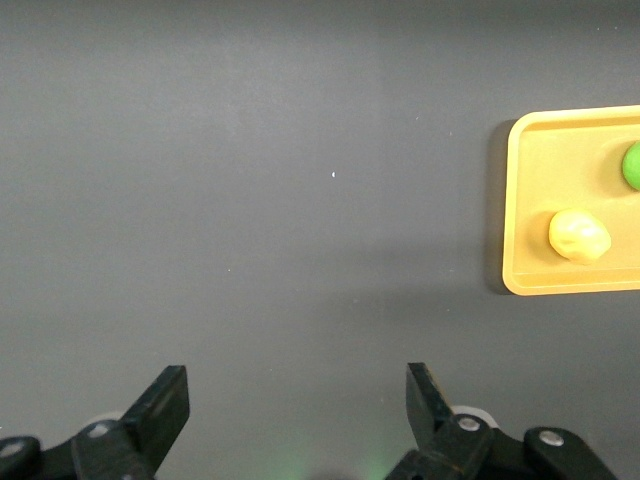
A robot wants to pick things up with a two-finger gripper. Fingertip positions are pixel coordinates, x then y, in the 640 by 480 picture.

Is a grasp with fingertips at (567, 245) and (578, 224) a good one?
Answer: No

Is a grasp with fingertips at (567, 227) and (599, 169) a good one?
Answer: No

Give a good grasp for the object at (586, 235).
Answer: [[559, 263], [587, 205]]

